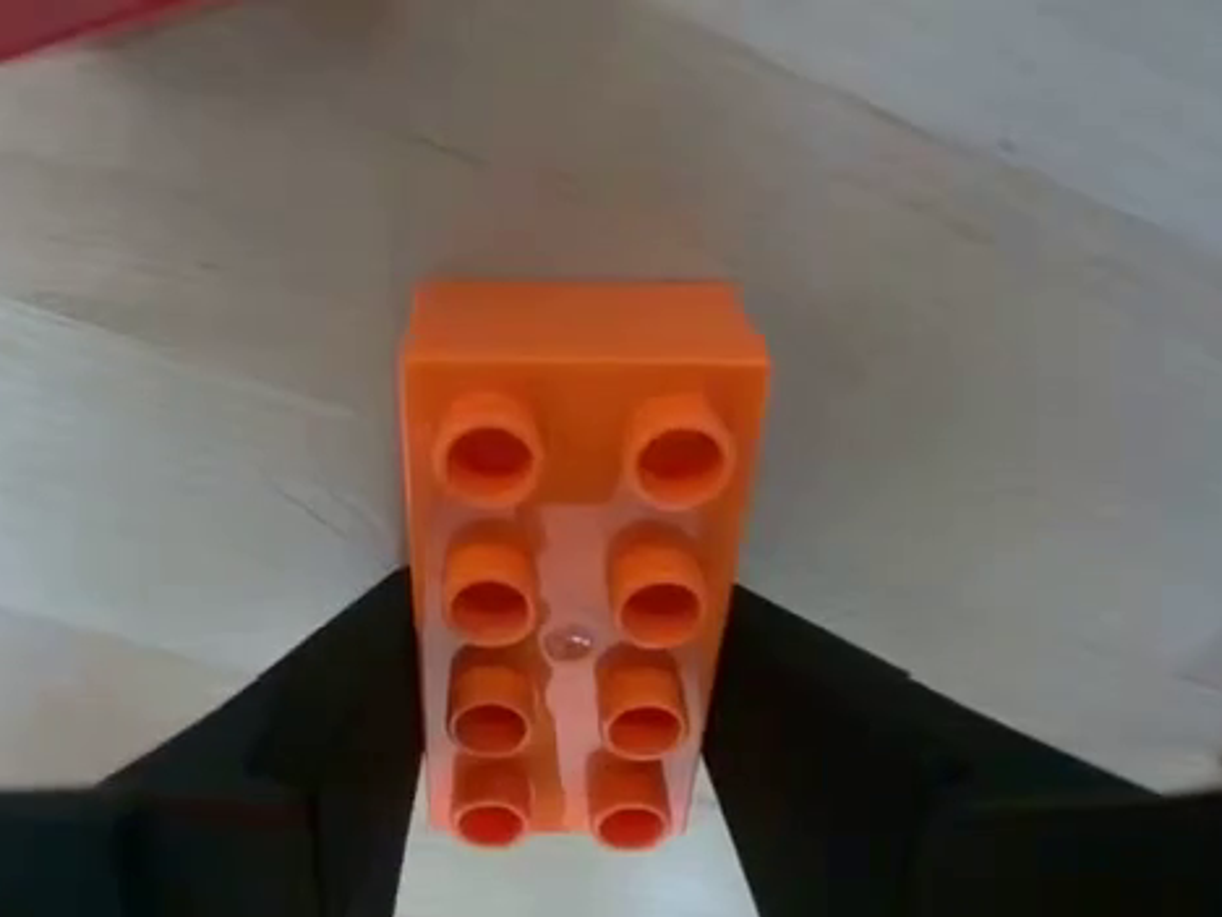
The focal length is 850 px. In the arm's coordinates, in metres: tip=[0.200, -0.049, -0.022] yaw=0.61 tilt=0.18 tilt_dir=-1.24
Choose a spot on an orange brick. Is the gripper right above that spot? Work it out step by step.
Orange brick: at (578, 547)
Going straight down, the gripper lands at: (573, 610)
Gap right in the picture ~ -0.001 m
Gap up in the picture ~ 0.023 m
Picture right, in the arm's axes = (cos(yaw), sin(yaw)) = (cos(0.61), sin(0.61)) = (0.820, 0.573)
Picture up, in the arm's axes = (-sin(yaw), cos(yaw)) = (-0.573, 0.820)
Move = gap right * picture right + gap up * picture up = -0.001 * (0.820, 0.573) + 0.023 * (-0.573, 0.820) = (-0.014, 0.018) m
New position = tip + move = (0.200, -0.049) + (-0.014, 0.018) = (0.186, -0.031) m
Distance to move = sqrt((-0.014)**2 + 0.018**2) = 0.023 m
Lined up (within 0.02 m)? 0.023 >= 0.02, so no
